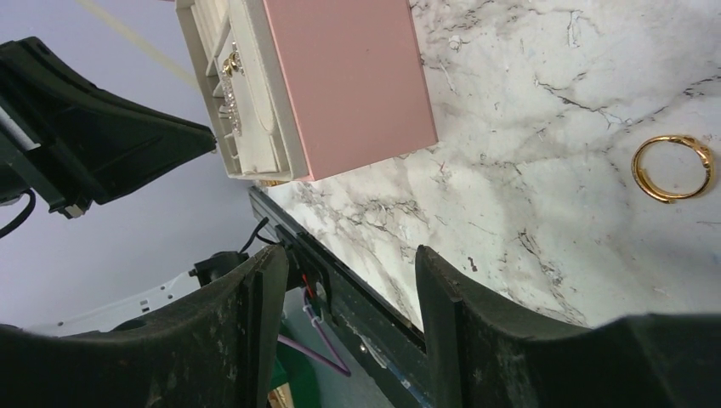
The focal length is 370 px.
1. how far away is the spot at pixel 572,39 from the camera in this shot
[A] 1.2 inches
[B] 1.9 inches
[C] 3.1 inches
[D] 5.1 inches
D
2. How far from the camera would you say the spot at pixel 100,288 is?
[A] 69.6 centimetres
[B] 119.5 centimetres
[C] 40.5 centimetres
A
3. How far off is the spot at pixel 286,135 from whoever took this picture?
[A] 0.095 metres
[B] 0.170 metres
B
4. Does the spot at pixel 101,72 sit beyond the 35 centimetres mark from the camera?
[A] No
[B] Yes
B
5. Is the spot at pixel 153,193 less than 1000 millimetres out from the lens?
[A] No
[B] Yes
B
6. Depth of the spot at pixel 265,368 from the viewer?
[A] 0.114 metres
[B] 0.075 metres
A
